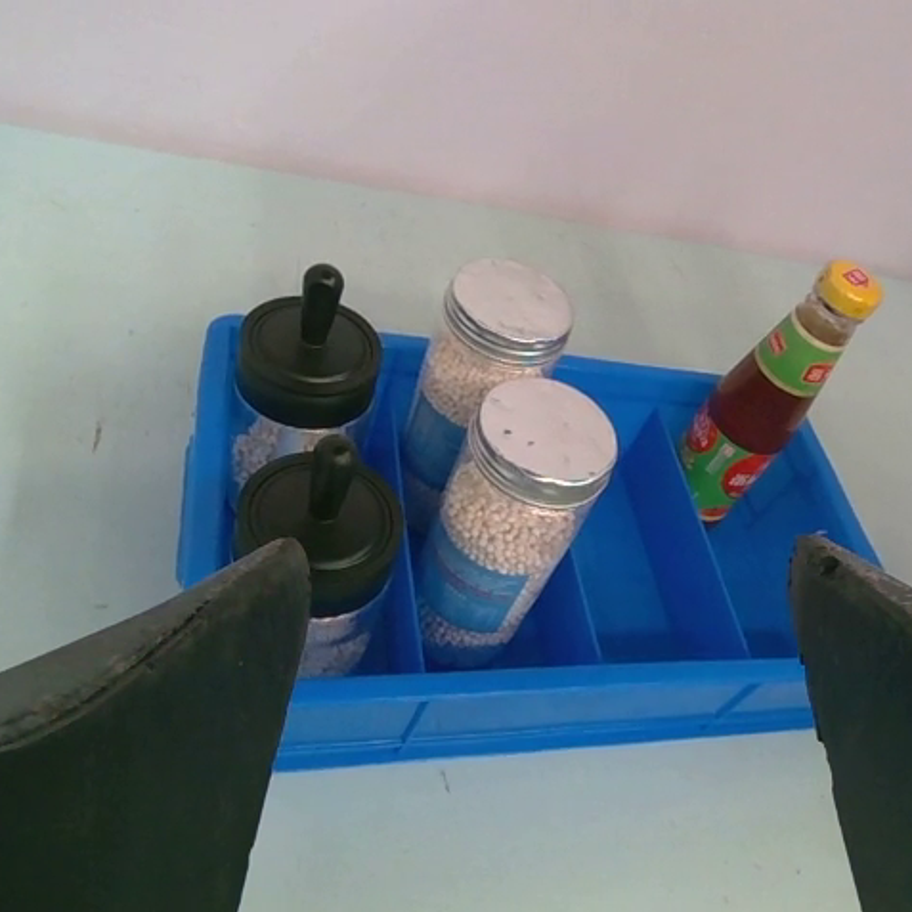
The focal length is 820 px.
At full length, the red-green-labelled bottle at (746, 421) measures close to 0.16 m.
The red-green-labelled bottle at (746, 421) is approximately 0.04 m in width.
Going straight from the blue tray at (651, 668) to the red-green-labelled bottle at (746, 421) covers 0.16 m.
